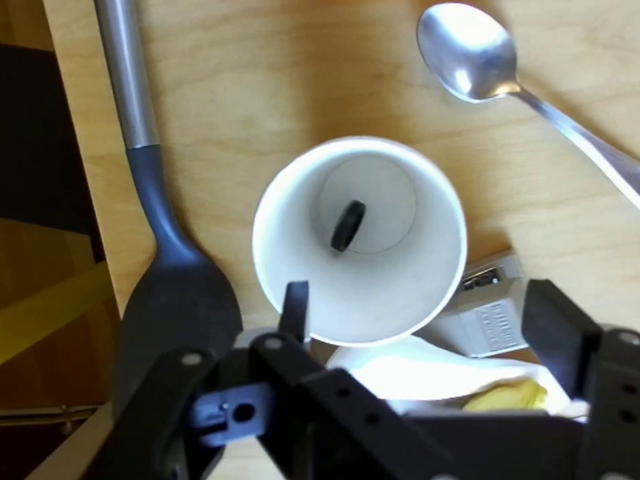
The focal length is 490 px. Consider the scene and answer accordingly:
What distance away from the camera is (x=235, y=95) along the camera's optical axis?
0.302 meters

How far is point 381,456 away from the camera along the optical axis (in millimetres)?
74

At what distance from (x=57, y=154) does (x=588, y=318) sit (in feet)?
3.998

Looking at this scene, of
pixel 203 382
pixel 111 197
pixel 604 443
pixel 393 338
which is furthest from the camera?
pixel 111 197

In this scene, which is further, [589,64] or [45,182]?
[45,182]

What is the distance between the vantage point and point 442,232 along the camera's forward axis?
225 mm

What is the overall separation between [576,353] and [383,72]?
0.205 metres

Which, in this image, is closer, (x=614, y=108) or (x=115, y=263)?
(x=614, y=108)

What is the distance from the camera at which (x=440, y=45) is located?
0.859 ft

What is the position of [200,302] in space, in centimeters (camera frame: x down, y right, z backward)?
(4.1, -7.8, -32.0)

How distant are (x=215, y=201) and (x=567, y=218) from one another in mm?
218

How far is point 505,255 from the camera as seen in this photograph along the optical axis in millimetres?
295

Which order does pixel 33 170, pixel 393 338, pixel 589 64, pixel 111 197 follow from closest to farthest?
pixel 393 338, pixel 589 64, pixel 111 197, pixel 33 170

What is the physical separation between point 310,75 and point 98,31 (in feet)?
0.442

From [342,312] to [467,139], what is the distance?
13.5cm

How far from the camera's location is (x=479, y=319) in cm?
25.3

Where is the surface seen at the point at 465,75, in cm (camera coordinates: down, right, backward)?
(-9.1, 8.0, -26.9)

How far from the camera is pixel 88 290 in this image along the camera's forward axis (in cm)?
77.3

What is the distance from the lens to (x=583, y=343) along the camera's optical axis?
12.7 centimetres

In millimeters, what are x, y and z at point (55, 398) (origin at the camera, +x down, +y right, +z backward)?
(430, -716, -1342)

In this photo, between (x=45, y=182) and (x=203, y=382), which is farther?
(x=45, y=182)

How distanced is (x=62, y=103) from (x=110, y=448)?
1.198 meters

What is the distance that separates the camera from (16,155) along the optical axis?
3.723 feet
